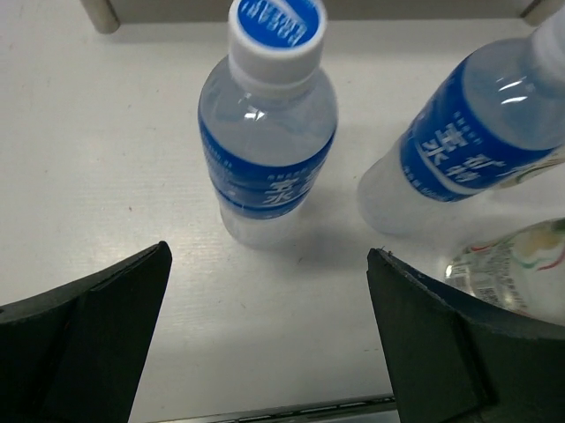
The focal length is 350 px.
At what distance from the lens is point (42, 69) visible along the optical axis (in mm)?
318

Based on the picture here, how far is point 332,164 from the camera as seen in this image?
1.035ft

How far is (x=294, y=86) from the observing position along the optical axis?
0.112 meters

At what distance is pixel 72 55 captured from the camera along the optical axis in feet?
1.063

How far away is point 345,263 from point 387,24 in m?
0.263

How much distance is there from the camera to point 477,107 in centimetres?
15.1

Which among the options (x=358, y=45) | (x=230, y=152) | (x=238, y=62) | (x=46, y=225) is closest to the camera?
(x=238, y=62)

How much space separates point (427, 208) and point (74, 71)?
1.085ft

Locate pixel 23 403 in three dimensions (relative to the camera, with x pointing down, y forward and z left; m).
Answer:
(0.038, 0.069, 0.052)

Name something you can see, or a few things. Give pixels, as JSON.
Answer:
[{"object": "glass bottle", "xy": [512, 273]}]

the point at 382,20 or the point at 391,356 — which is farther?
the point at 382,20

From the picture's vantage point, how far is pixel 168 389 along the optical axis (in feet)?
0.836

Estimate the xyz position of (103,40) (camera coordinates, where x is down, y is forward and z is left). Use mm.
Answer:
(-168, 331, 172)

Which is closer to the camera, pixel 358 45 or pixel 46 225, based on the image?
pixel 46 225

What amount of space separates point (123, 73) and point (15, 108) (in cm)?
9.8

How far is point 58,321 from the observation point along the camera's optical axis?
0.077 metres

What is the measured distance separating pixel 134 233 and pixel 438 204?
0.231 metres

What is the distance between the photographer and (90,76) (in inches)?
12.57
